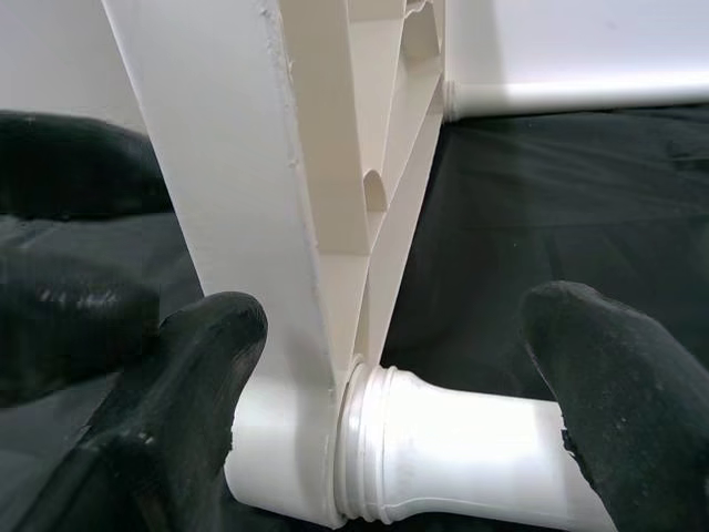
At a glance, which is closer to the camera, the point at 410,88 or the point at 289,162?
the point at 289,162

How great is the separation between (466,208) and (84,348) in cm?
27.2

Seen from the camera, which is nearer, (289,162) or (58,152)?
(289,162)

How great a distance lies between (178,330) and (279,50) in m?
0.054

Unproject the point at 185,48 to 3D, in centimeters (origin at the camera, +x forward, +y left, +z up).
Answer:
(8.7, 3.3, 4.2)

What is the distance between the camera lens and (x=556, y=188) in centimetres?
30.9

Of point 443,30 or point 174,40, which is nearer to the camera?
point 174,40

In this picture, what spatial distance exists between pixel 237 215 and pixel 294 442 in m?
0.074

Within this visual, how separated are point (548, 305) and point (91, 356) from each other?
83 mm

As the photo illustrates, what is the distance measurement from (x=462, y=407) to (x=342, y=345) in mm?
42

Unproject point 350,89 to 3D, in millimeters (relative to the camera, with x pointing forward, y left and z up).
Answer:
(130, 1, 50)

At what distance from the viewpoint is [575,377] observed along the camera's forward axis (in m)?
0.078

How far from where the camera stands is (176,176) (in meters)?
0.104

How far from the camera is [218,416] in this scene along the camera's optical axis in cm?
7.4

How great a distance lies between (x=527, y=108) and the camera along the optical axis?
468 millimetres

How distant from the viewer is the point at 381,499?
0.134 meters

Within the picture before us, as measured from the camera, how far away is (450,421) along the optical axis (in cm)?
13.5

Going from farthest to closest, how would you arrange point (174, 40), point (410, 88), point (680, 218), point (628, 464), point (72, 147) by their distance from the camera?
point (410, 88) → point (680, 218) → point (72, 147) → point (174, 40) → point (628, 464)

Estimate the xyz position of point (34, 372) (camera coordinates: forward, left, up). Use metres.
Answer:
(0.062, 0.045, -0.016)

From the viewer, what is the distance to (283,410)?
0.456 ft

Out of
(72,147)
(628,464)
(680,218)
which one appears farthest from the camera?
(680,218)

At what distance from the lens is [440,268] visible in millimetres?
254
